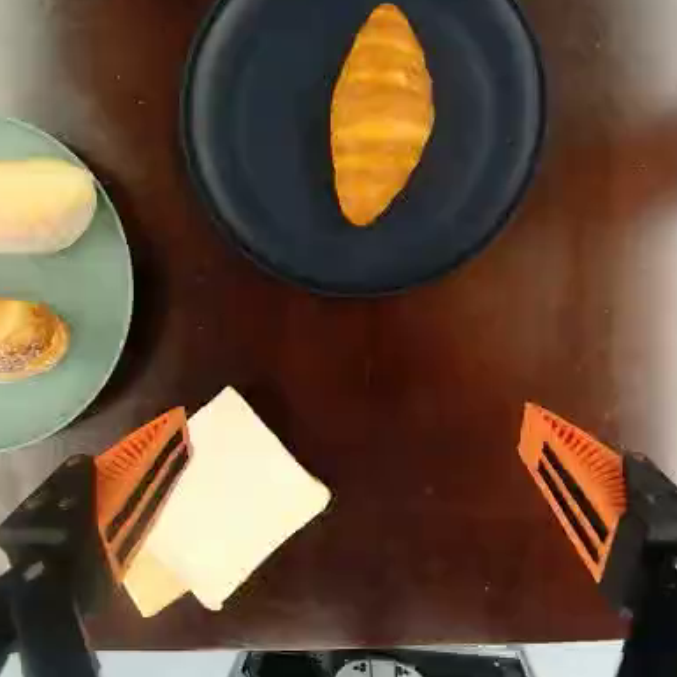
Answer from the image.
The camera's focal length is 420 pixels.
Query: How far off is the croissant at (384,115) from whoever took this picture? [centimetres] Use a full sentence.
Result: The camera sees the croissant at (384,115) at a depth of 25.9 cm.
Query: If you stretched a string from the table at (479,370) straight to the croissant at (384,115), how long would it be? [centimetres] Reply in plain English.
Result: Straight-line distance, the table at (479,370) to the croissant at (384,115): 18.8 cm.
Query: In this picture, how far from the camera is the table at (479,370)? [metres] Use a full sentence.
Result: Seen from the camera, the table at (479,370) lies at a depth of 0.315 m.
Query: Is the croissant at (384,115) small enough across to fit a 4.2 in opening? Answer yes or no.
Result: yes
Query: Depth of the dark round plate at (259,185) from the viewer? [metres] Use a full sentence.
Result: The camera is separated from the dark round plate at (259,185) by 0.310 m.
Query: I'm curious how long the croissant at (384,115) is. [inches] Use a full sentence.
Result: The real-world length of the croissant at (384,115) comes to approximately 5.3 in.
